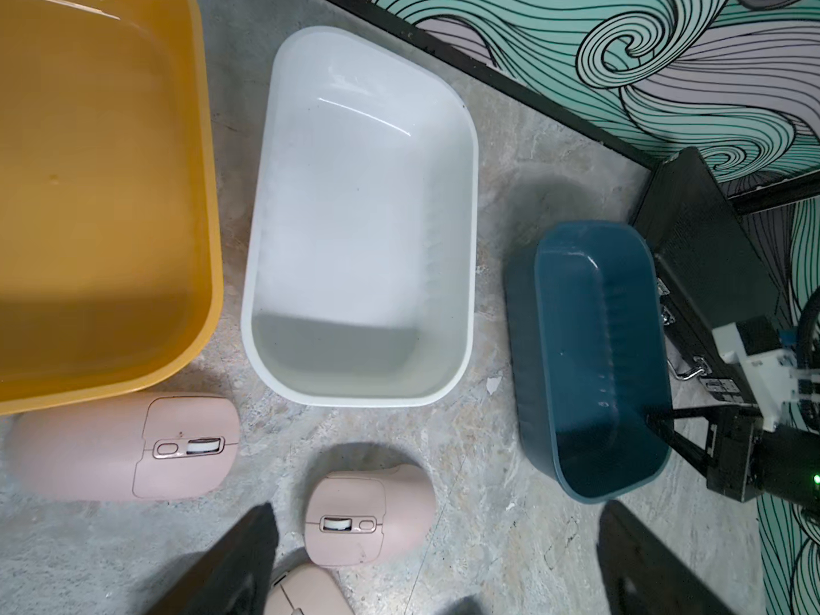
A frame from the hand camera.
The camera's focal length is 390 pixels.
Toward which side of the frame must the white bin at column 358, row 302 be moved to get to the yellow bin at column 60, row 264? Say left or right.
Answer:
left
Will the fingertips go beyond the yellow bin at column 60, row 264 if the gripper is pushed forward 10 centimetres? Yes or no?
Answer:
No
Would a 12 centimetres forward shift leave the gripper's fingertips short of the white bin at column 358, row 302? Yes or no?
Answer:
Yes
